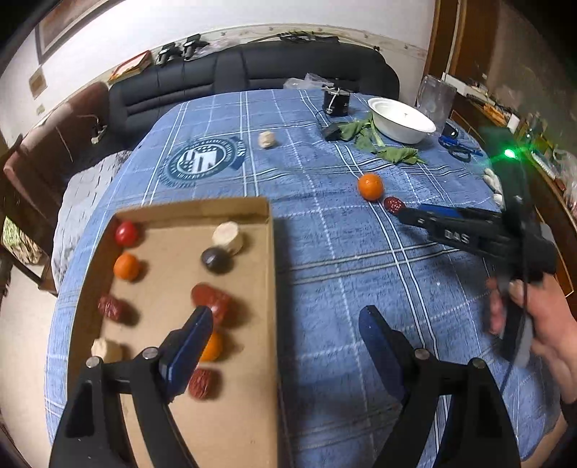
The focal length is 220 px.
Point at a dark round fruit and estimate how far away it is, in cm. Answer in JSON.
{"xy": [217, 260], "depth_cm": 19.9}
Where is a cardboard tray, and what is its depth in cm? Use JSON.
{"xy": [231, 429], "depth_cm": 13.0}
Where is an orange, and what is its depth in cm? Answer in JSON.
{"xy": [371, 189], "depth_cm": 25.0}
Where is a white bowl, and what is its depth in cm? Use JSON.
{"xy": [403, 129], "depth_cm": 31.1}
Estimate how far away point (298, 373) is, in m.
0.16
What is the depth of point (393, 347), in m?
0.08
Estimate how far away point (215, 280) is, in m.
0.20
